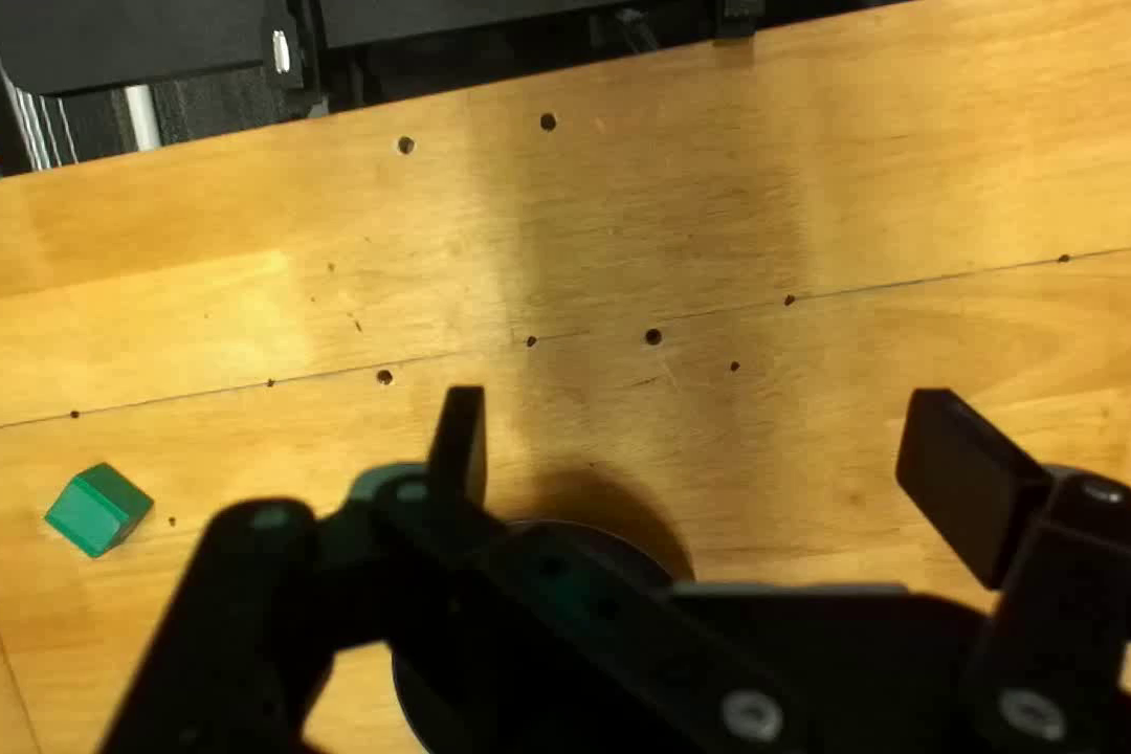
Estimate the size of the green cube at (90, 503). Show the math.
True span ≈ 4.4 cm
Edges: (67, 484), (128, 534)
Span in pixels = sqrt((128 - 67)^2 + (534 - 484)^2) = 79 px
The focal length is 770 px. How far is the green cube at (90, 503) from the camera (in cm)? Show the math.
Depth = focal length * true span / span in pixels = 770 * 4.4 / 79 = 42.9 cm
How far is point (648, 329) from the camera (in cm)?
42.0
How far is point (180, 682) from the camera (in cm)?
7.9
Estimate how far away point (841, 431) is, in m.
0.422
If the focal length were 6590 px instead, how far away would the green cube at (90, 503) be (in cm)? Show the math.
Depth = focal length * true span / span in pixels = 6590 * 4.4 / 79 = 367.0 cm
